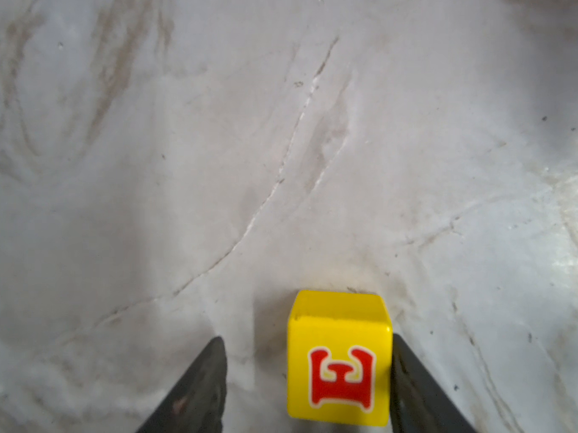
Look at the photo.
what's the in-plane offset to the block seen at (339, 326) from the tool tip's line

To line the gripper up with the block, it should move 0.8 centimeters right and 2.4 centimeters up.

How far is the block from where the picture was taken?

Seen from the camera, the block lies at a depth of 7.5 centimeters.

